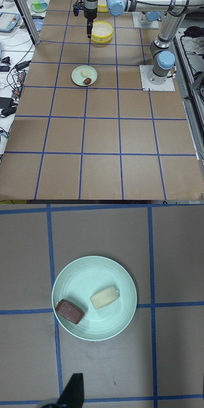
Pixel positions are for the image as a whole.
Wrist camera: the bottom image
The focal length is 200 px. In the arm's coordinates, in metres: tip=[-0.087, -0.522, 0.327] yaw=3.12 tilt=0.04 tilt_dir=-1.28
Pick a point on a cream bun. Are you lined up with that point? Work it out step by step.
Cream bun: at (103, 297)
Spot straight below the gripper: (133, 319)
Gap right in the image ≈ -0.069 m
Gap up in the image ≈ 0.058 m
Image right, in the arm's axes = (cos(yaw), sin(yaw)) = (cos(3.12), sin(3.12)) = (-1.000, 0.022)
Image up, in the arm's axes = (-sin(yaw), cos(yaw)) = (-0.022, -1.000)
Move = gap right · image right + gap up · image up = -0.069 · (-1.000, 0.022) + 0.058 · (-0.022, -1.000) = (0.068, -0.060) m
Target = tip + move = (-0.087, -0.522) + (0.068, -0.060) = (-0.019, -0.582) m
Length of the move = √(0.068² + (-0.060)²) = 0.091 m
Lined up (within 0.02 m)? 0.091 ≥ 0.02, so no
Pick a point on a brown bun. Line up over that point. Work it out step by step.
Brown bun: at (69, 310)
Spot straight below the gripper: (133, 319)
Gap right in the image ≈ -0.145 m
Gap up in the image ≈ 0.029 m
Image right, in the arm's axes = (cos(yaw), sin(yaw)) = (cos(3.12), sin(3.12)) = (-1.000, 0.022)
Image up, in the arm's axes = (-sin(yaw), cos(yaw)) = (-0.022, -1.000)
Move = gap right · image right + gap up · image up = -0.145 · (-1.000, 0.022) + 0.029 · (-0.022, -1.000) = (0.144, -0.032) m
Target = tip + move = (-0.087, -0.522) + (0.144, -0.032) = (0.057, -0.554) m
Length of the move = √(0.144² + (-0.032)²) = 0.148 m
Lined up before the move (within 0.02 m)? 0.148 ≥ 0.02, so no
